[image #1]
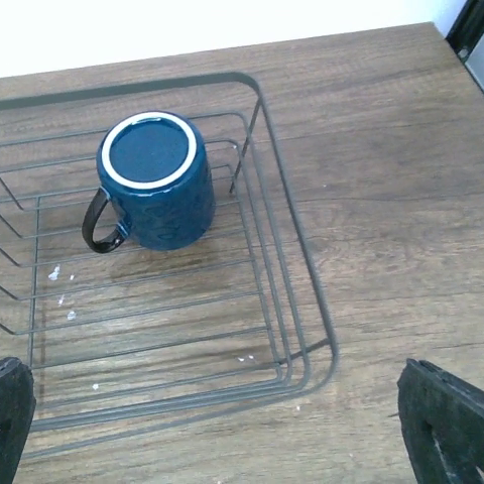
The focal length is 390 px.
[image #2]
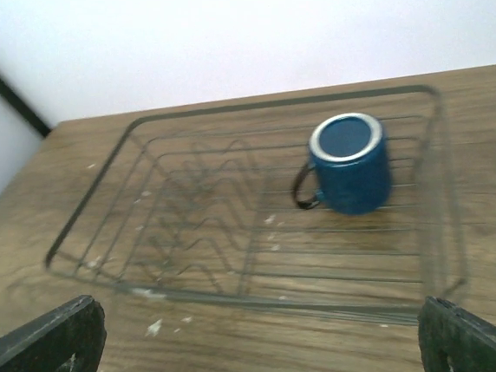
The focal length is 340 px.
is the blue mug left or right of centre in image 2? right
